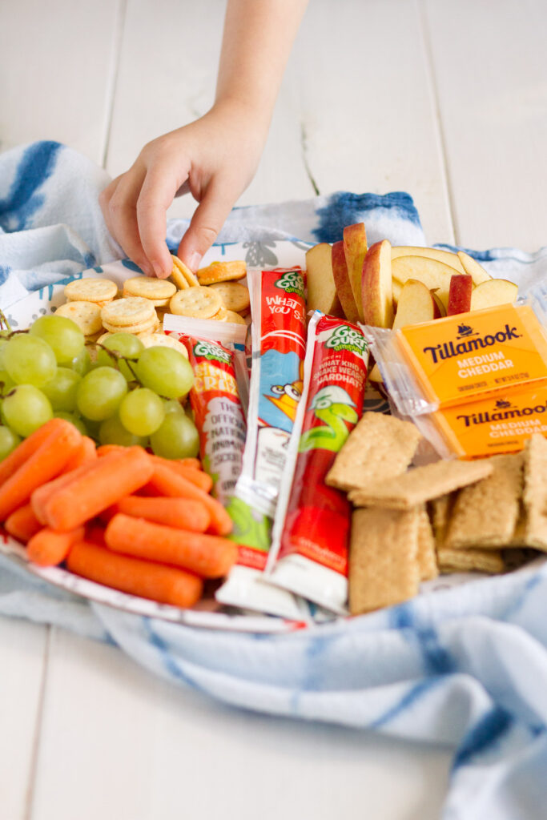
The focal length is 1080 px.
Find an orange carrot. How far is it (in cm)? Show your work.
Position in the image: (135, 576)
Edge pixels: (68, 554), (201, 593)
Apparent span = √((201 - 68)² + (593 - 554)²) = 139 px
Actual span ≈ 5.5 cm
Depth = focal length × actual span / apparent span = 1080 × 5.5 / 139 = 42.7 cm
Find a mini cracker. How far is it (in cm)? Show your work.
Position in the image: (420, 484)
Edge pixels: (351, 501), (491, 465)
Apparent span = √((491 - 351)² + (501 - 465)²) = 145 px
Actual span ≈ 6.0 cm
Depth = focal length × actual span / apparent span = 1080 × 6.0 / 145 = 44.7 cm
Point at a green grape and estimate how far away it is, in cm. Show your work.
Position in the image: (165, 371)
Edge pixels: (138, 356), (191, 387)
Apparent span = √((191 - 138)² + (387 - 356)²) = 61 px
Actual span ≈ 2.7 cm
Depth = focal length × actual span / apparent span = 1080 × 2.7 / 61 = 47.8 cm
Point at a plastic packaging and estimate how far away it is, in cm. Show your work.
Position in the image: (311, 459)
Edge pixels: (306, 596), (338, 319)
Apparent span = √((338 - 306)² + (596 - 319)²) = 279 px
Actual span ≈ 12.2 cm
Depth = focal length × actual span / apparent span = 1080 × 12.2 / 279 = 47.2 cm
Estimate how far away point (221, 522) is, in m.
0.44
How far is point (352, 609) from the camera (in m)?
0.42
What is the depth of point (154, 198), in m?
0.57
